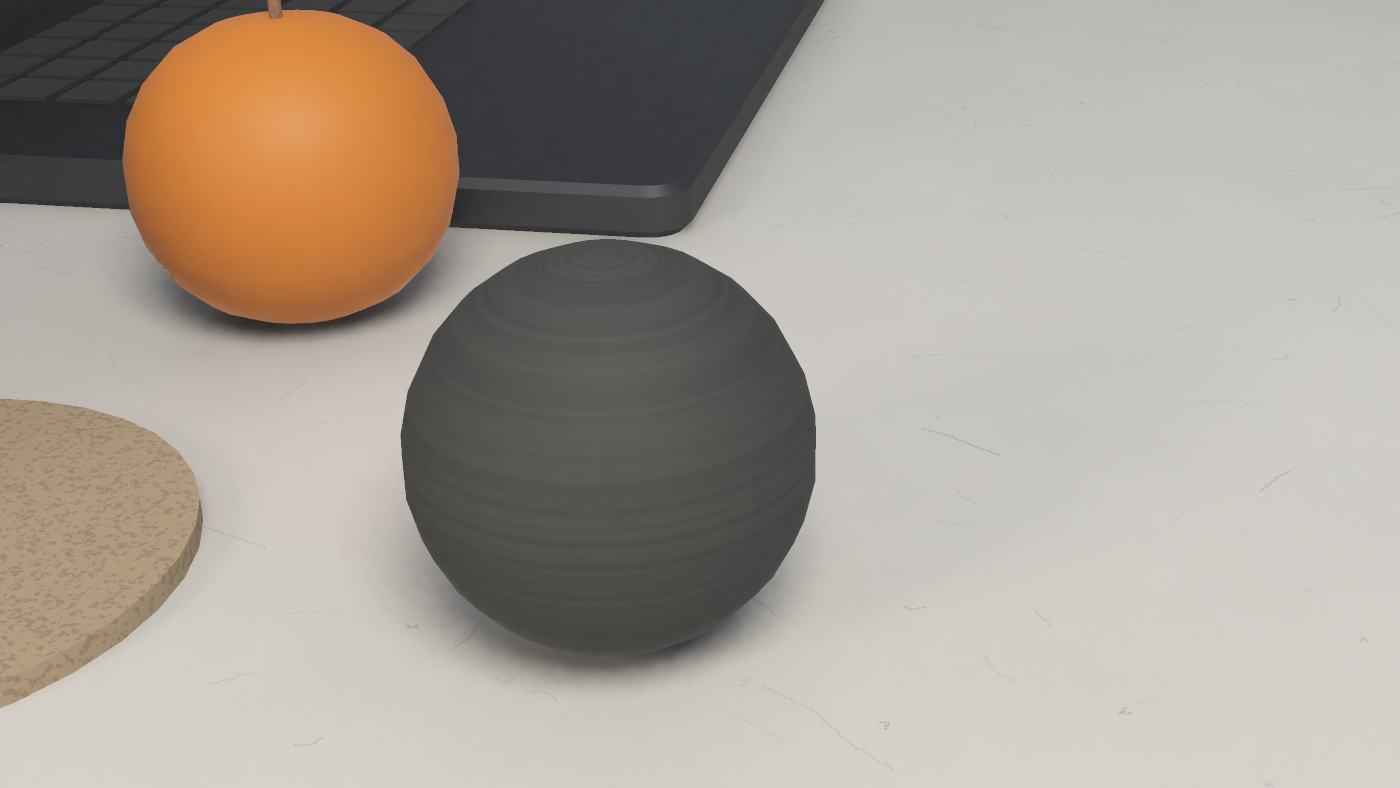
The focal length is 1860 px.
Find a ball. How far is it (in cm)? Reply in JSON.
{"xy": [609, 447], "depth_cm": 22.7}
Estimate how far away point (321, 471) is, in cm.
31.2
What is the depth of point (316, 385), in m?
0.343
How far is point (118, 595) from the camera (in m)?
0.270
